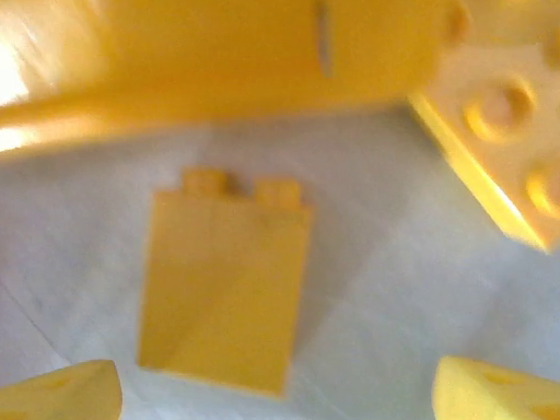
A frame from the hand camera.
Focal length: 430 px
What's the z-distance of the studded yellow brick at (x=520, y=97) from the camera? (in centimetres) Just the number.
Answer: 6.9
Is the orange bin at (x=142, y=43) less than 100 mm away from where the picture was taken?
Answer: Yes.
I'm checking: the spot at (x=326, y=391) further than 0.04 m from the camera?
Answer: Yes.
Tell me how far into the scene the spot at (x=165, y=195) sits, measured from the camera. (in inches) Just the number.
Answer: 3.3
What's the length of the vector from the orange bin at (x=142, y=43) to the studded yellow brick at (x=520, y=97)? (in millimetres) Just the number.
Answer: 58
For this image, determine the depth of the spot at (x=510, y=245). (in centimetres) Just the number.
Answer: 9.1
